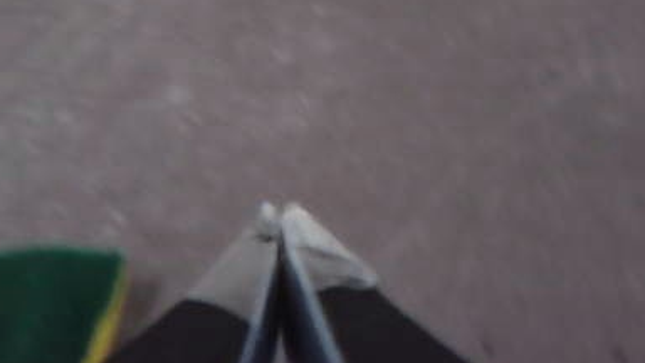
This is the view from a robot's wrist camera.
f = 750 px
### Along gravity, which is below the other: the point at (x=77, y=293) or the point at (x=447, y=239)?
the point at (x=447, y=239)

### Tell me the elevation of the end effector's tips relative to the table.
about 6.8 inches

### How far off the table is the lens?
about 10.4 inches

